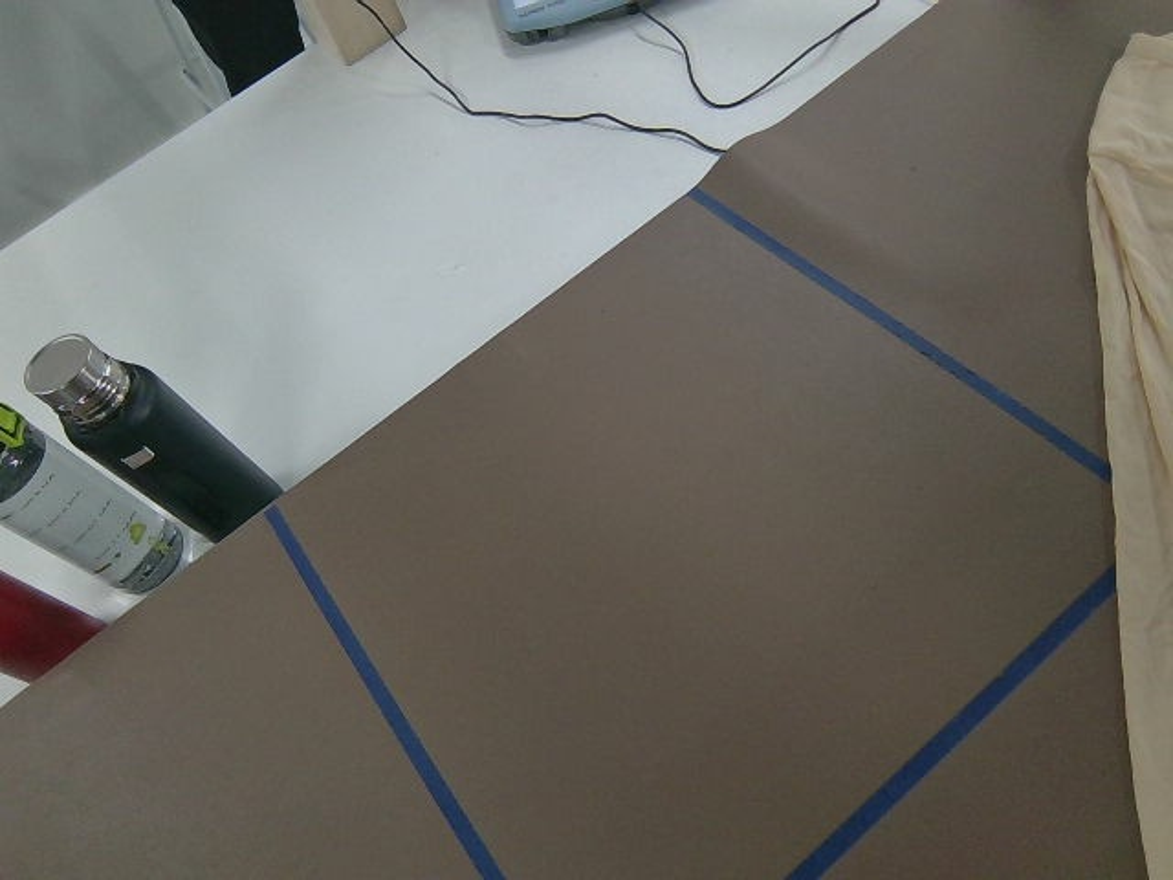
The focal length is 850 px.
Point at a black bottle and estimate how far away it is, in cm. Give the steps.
Location: (120, 413)
Edges: (114, 472), (180, 398)
Size in the image = √((180 − 114)² + (472 − 398)²) = 99 px
Physical size ≈ 6.6 cm
Distance from the camera = focal length × physical size / size in the image = 850 × 6.6 / 99 = 56.7 cm
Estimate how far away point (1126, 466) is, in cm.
47.8
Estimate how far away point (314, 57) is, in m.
1.10
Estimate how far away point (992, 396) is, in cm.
52.3
